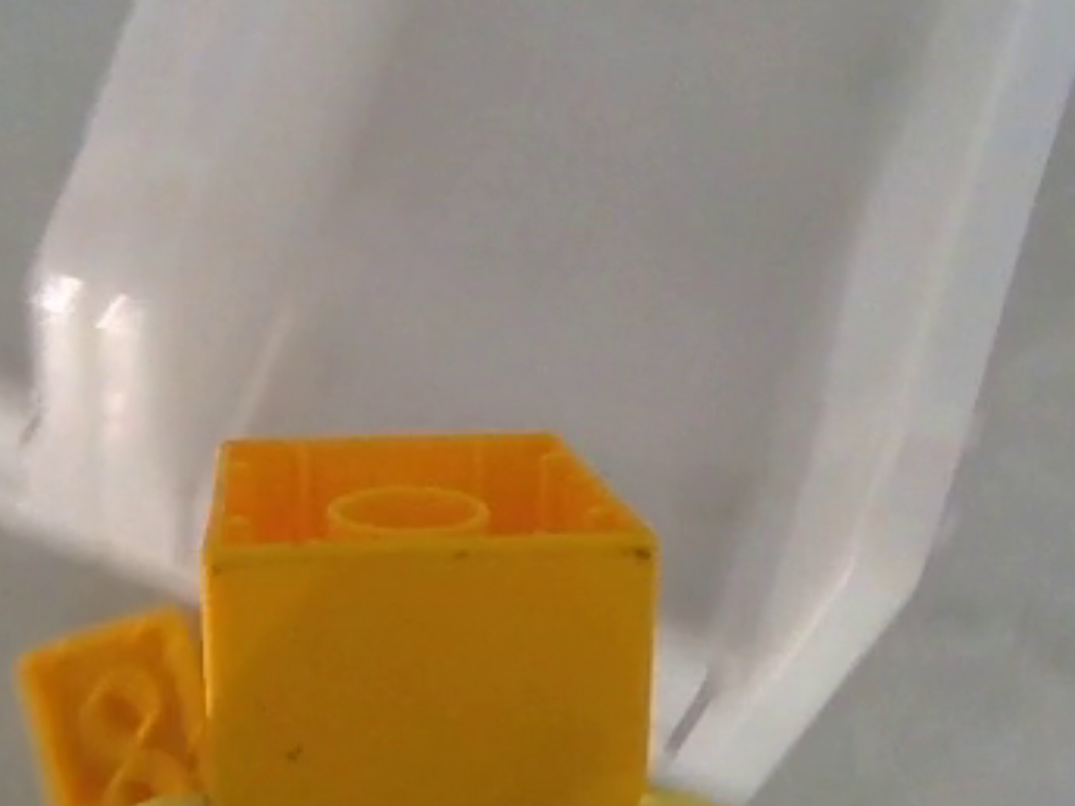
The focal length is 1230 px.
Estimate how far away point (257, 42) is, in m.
0.18
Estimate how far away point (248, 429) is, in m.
0.25
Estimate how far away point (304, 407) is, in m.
0.25
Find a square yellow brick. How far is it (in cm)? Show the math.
Location: (423, 716)
Endpoints: (201, 743), (648, 743)
Size in the image = 648 - 201 = 447 px
Physical size: about 3.1 cm
Distance from the camera = focal length * physical size / size in the image = 1230 * 3.1 / 447 = 8.5 cm
